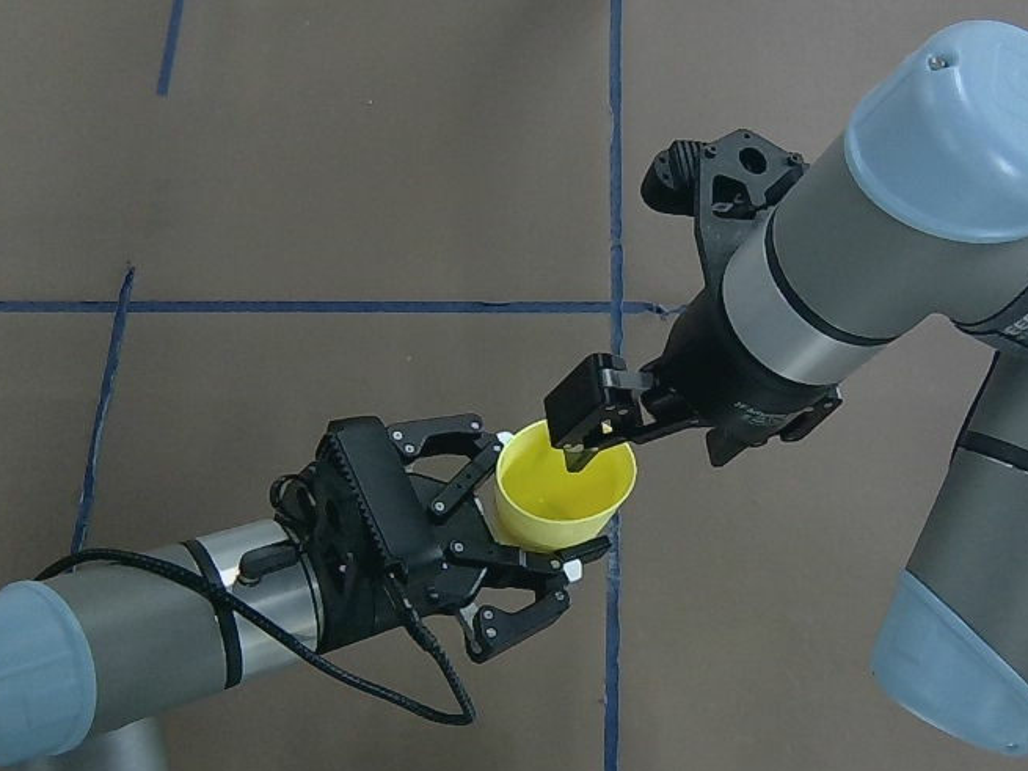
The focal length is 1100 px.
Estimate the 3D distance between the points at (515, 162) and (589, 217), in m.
0.083
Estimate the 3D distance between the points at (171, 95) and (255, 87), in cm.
7.3
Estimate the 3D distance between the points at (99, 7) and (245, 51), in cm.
14.7
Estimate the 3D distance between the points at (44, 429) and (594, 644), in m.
0.462
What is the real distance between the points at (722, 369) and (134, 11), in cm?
79.4
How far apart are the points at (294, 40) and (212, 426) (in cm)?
37.4
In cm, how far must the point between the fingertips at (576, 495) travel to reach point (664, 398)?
15.2
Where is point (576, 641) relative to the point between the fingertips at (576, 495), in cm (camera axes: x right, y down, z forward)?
-0.8, 11.3, 13.3
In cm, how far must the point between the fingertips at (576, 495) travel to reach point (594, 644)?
17.6
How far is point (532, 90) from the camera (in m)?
0.975
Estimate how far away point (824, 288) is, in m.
0.421
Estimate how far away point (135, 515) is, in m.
0.828
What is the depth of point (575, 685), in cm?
79.0
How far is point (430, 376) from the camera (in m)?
0.876
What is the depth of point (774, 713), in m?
0.786
